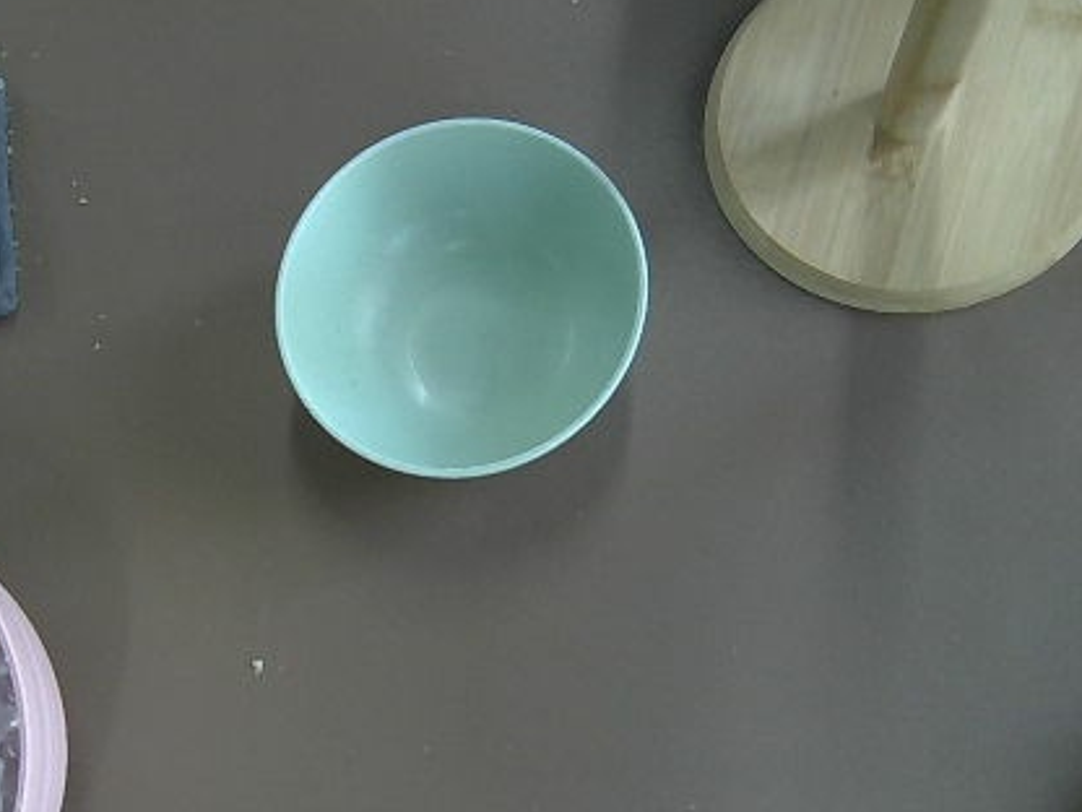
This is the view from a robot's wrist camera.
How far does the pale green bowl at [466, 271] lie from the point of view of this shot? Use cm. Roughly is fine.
48 cm

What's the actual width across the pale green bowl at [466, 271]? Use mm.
134 mm

